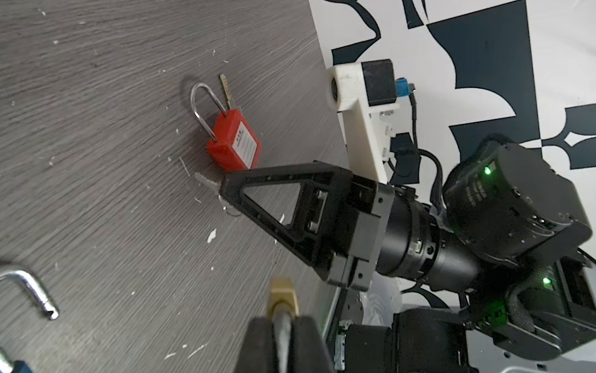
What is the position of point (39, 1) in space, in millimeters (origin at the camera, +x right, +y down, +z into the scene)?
(-134, -90, 176)

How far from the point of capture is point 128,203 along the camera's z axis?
0.224 m

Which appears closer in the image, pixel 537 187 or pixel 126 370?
pixel 126 370

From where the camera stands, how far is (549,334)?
29.1cm

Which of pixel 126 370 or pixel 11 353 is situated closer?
pixel 11 353

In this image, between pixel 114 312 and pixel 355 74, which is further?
pixel 355 74

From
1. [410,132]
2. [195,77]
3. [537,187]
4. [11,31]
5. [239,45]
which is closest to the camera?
[11,31]

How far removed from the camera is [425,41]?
0.585 meters

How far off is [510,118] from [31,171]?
2.104ft

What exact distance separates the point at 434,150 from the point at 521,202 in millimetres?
448

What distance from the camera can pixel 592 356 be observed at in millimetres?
314

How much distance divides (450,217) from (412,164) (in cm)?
43.0

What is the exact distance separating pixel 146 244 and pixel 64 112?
0.089m

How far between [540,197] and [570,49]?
422 millimetres

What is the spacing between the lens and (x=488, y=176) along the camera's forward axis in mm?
252

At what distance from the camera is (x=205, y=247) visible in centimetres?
28.7

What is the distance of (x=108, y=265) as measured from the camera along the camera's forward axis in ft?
0.690

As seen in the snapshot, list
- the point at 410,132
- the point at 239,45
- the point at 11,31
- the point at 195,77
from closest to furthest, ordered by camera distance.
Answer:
the point at 11,31
the point at 195,77
the point at 239,45
the point at 410,132

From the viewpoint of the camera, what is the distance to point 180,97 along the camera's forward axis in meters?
0.270

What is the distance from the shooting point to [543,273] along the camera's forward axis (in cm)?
27.0

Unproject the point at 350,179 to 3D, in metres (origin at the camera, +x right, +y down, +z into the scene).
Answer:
(0.035, -0.006, 0.257)

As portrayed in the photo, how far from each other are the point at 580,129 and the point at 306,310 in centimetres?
48.8

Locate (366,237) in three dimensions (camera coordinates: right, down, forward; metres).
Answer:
(0.042, 0.027, 0.238)
